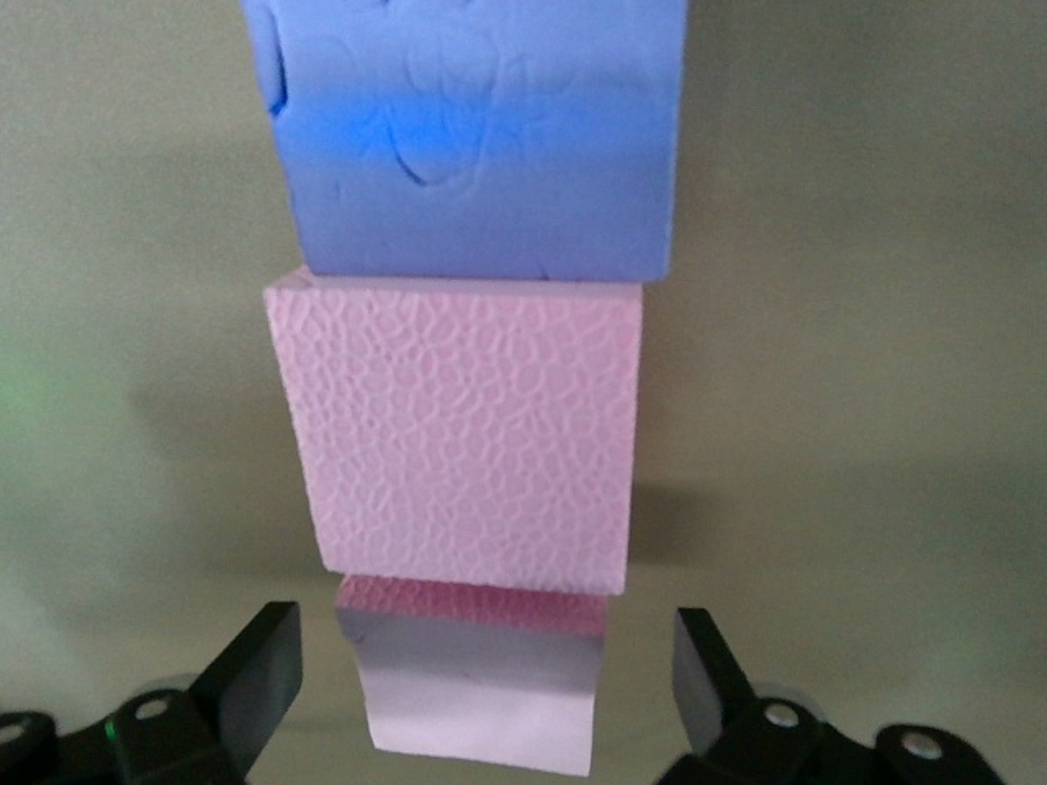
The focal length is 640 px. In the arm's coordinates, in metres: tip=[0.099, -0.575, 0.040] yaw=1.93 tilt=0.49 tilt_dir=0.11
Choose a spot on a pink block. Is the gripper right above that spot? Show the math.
Pink block: at (463, 409)
Going straight down, the gripper lands at: (488, 639)
Gap right in the image ≈ 0.002 m
Gap up in the image ≈ 0.079 m
Image right, in the arm's axes = (cos(yaw), sin(yaw)) = (cos(1.93), sin(1.93)) = (-0.352, 0.936)
Image up, in the arm's axes = (-sin(yaw), cos(yaw)) = (-0.936, -0.352)
Move = gap right × image right + gap up × image up = 0.002 × (-0.352, 0.936) + 0.079 × (-0.936, -0.352) = (-0.075, -0.026) m
Goal = tip + move = (0.099, -0.575) + (-0.075, -0.026) = (0.024, -0.601) m
Length of the move = √((-0.075)² + (-0.026)²) = 0.079 m
Lined up (within 0.02 m)? 0.079 ≥ 0.02, so no
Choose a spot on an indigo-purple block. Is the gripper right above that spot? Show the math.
Indigo-purple block: at (463, 138)
Going straight down, the gripper lands at: (488, 639)
Gap right in the image ≈ 0.003 m
Gap up in the image ≈ 0.123 m
Image right, in the arm's axes = (cos(yaw), sin(yaw)) = (cos(1.93), sin(1.93)) = (-0.352, 0.936)
Image up, in the arm's axes = (-sin(yaw), cos(yaw)) = (-0.936, -0.352)
Move = gap right × image right + gap up × image up = 0.003 × (-0.352, 0.936) + 0.123 × (-0.936, -0.352) = (-0.116, -0.040) m
Goal = tip + move = (0.099, -0.575) + (-0.116, -0.040) = (-0.017, -0.615) m
Length of the move = √((-0.116)² + (-0.040)²) = 0.123 m
Lined up (within 0.02 m)? 0.123 ≥ 0.02, so no
